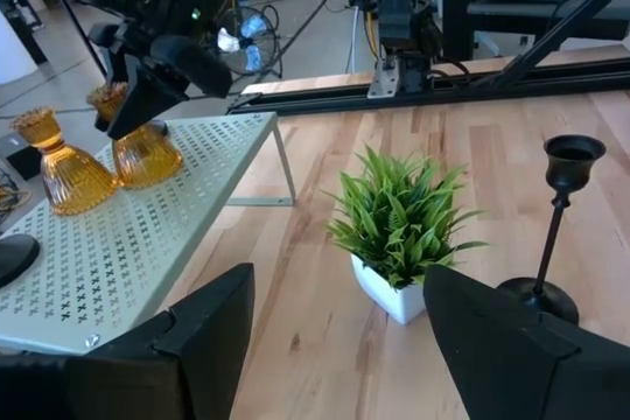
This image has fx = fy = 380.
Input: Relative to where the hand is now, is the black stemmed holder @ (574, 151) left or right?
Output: right
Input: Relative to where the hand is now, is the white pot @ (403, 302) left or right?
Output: right
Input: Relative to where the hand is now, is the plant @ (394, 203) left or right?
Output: right
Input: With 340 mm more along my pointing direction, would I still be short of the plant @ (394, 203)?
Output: no
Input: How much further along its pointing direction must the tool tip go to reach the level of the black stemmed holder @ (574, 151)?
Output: 14 cm
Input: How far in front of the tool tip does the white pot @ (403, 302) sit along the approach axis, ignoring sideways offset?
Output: 18 cm
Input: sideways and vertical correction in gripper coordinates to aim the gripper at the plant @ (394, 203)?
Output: right 5 cm / down 3 cm
